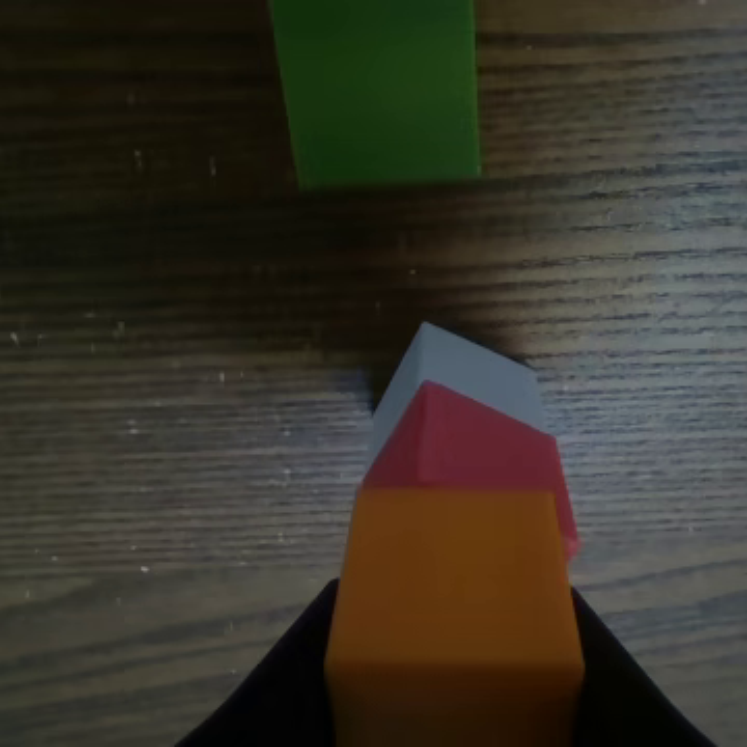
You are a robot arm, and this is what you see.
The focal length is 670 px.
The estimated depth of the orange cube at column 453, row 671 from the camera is 69 millimetres.
